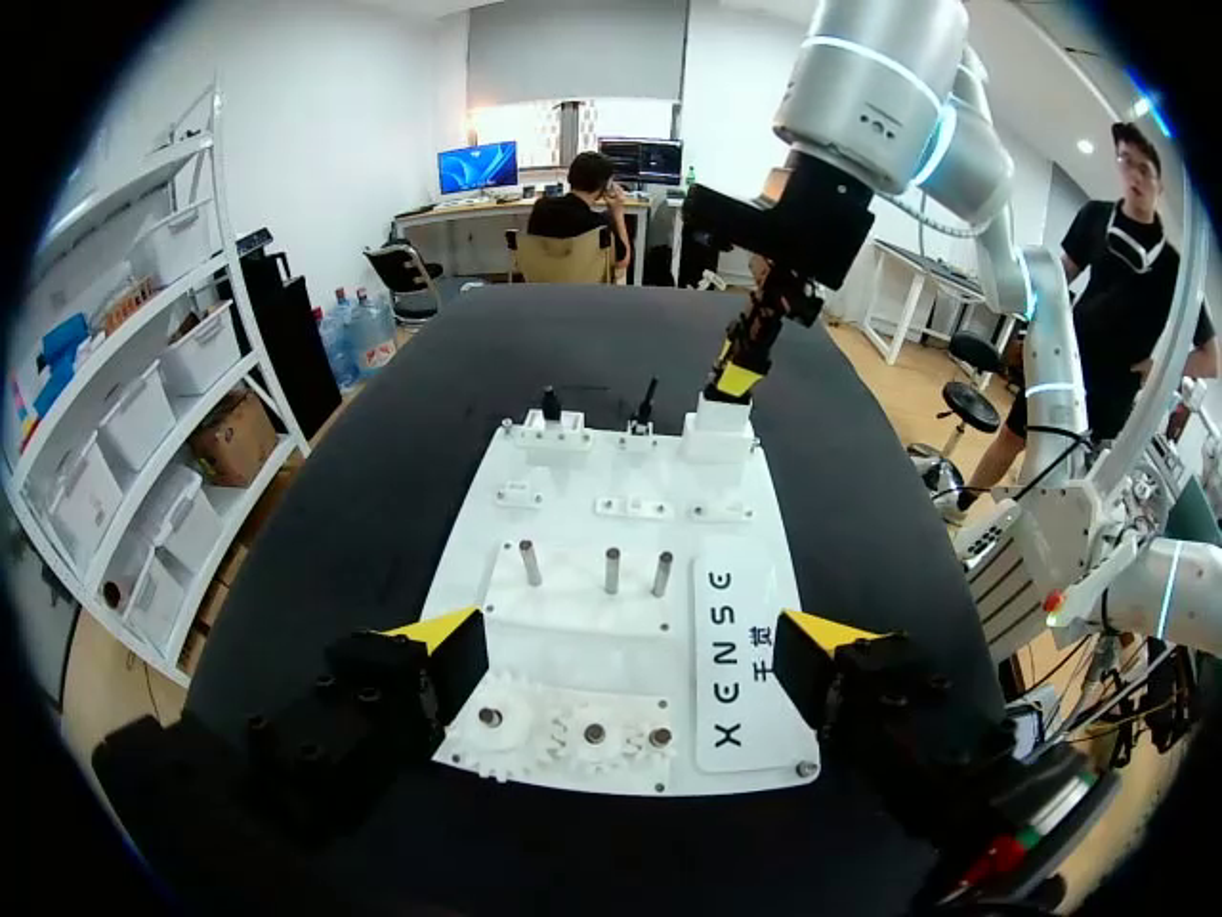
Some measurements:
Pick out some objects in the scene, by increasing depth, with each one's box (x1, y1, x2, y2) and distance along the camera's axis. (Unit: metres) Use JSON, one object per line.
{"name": "white plastic gear", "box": [445, 672, 552, 783], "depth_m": 0.163}
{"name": "white assembly board", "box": [422, 409, 819, 795], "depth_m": 0.253}
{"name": "beige office chair", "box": [506, 227, 613, 283], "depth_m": 1.486}
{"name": "white desk", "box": [393, 197, 651, 285], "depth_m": 1.937}
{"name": "computer monitor", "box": [437, 141, 517, 195], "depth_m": 2.287}
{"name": "computer monitor", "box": [600, 138, 682, 185], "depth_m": 2.337}

